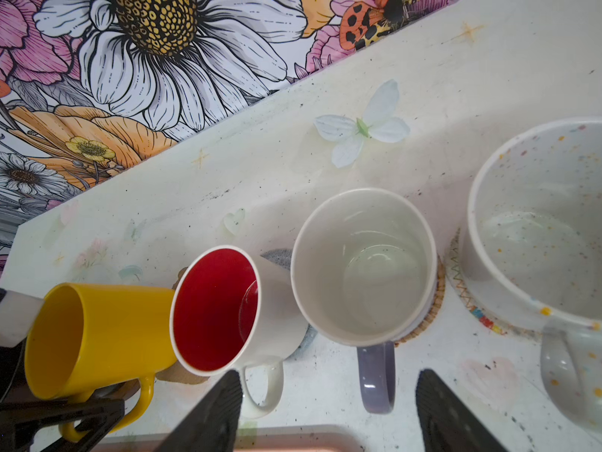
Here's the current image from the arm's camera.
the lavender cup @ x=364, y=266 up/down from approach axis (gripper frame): down 3.6 cm
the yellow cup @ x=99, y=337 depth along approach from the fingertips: 7.1 cm
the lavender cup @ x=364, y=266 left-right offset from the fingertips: right 3.0 cm
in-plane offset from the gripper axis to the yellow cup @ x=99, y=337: left 16.9 cm / down 5.6 cm
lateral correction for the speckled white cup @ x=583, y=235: right
